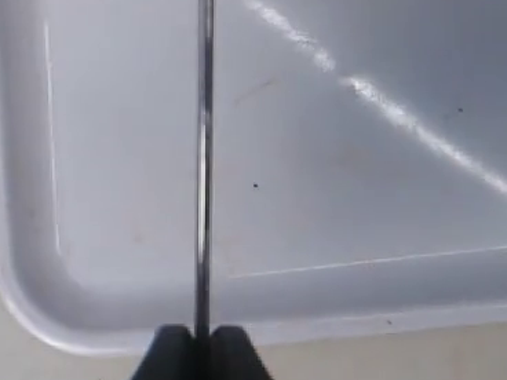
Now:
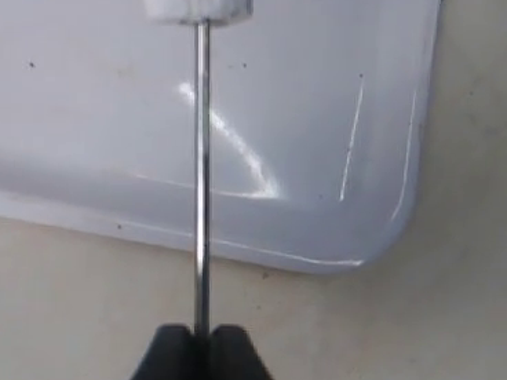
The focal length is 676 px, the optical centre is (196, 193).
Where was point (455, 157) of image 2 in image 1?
out of view
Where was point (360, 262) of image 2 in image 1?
out of view
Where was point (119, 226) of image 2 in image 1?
[390, 321]
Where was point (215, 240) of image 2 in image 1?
[491, 306]
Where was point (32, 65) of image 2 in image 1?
[256, 183]
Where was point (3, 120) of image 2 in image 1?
[247, 246]
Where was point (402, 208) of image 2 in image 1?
out of view
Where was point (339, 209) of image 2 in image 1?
out of view
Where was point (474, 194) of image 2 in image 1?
out of view
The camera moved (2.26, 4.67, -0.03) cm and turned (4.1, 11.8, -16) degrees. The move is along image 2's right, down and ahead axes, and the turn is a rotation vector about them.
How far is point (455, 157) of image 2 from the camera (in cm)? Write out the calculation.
Same point in image 1: out of view, so can't triangulate
Depth ≈ 23.1 cm
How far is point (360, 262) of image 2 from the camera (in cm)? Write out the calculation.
Same point in image 1: out of view, so can't triangulate
Depth ≈ 20.7 cm
